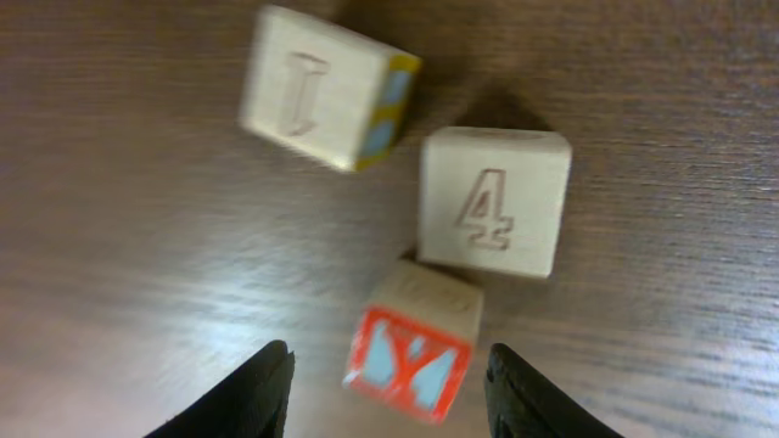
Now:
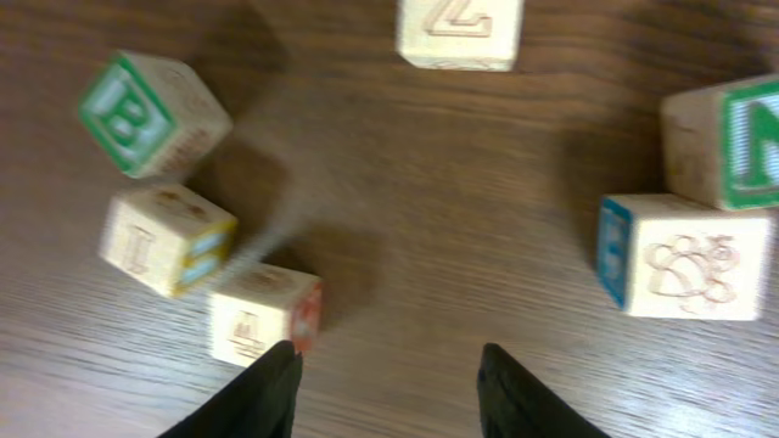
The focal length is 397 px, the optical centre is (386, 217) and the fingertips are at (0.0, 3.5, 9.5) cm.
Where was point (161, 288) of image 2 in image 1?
[339, 158]
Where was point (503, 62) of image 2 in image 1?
out of view
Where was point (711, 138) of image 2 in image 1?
out of view
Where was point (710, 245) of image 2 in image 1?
out of view
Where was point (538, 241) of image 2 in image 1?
out of view
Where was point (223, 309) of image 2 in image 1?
[444, 169]
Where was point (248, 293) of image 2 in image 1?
[482, 140]
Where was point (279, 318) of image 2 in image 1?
[549, 168]
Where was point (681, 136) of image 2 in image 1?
out of view
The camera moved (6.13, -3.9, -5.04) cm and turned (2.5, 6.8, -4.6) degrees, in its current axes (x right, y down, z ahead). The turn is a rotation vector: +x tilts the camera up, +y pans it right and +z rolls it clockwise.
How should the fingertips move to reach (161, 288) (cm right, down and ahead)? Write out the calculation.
In image 1: (339, 158)
Lens distortion: small
Corrected for the turn = (339, 158) rotated by (-2.5, -6.8, 4.6) degrees = (295, 169)
Parallax in x = 295 − 161 = 134 px
Pixels from centre = 295 − 386 = -91 px
Depth = (focal length × move right − pixels from centre × move ahead) ÷ parallax = (397 × 6.13 − (-91) × (-5.04)) ÷ 134 = (2433.61 − 458.64) ÷ 134 = 1974.97 ÷ 134 = 14.7 cm
Right of the camera = (x − centre x) × depth ÷ focal length = (161 − 386) × 14.7 ÷ 397 = -8.3 cm
Down from the camera = (y − centre y) × depth ÷ focal length = (288 − 217) × 14.7 ÷ 397 = 2.6 cm
Offset = (right, down, depth) − fingertips = (-8.3, 2.6, 14.7) − (0.0, 3.5, 9.5) = (-8.3, -0.9, 5.2) cm
Between the fingers? no
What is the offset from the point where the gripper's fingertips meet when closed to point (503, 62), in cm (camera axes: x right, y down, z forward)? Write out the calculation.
In image 1: out of view, so can't triangulate
Depth by eye ≈ 11.0 cm
Right of the camera = (x − centre x) × depth ÷ focal length = (503 − 386) × 11.0 ÷ 397 = 3.2 cm
Down from the camera = (y − centre y) × depth ÷ focal length = (62 − 217) × 11.0 ÷ 397 = -4.3 cm
Offset = (right, down, depth) − fingertips = (3.2, -4.3, 11.0) − (0.0, 3.5, 9.5) = (3.2, -7.8, 1.5) cm
Between the fingers? no
